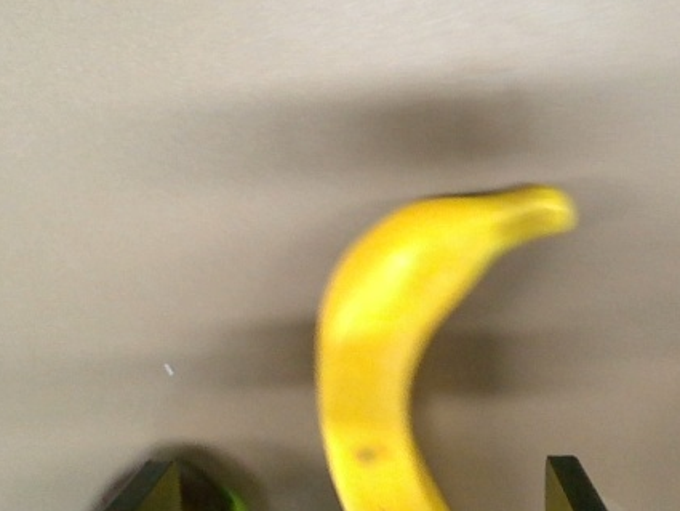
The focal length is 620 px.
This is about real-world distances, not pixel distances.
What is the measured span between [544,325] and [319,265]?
0.09m

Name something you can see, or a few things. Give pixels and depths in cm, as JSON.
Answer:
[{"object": "banana", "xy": [376, 359], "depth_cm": 21.1}]

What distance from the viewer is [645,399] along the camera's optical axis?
0.24m

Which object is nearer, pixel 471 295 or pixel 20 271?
pixel 471 295

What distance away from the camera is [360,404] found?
0.711ft

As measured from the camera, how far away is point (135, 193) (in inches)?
9.63

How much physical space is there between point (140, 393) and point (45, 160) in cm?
10.2

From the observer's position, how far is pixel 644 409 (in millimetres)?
240

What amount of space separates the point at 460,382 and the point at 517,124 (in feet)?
0.34

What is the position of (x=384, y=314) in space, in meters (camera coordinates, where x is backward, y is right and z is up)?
(-0.206, 0.015, -0.019)

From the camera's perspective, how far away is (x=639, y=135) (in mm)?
208

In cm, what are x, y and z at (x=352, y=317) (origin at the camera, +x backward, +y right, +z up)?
(-20.8, 0.5, -2.1)

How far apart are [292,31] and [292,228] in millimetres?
71

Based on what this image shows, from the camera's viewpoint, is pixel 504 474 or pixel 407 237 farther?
pixel 504 474

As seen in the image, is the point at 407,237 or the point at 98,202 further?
the point at 98,202

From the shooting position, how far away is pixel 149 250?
25.2 centimetres

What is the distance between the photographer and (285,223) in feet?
0.79

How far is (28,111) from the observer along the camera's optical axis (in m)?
0.24
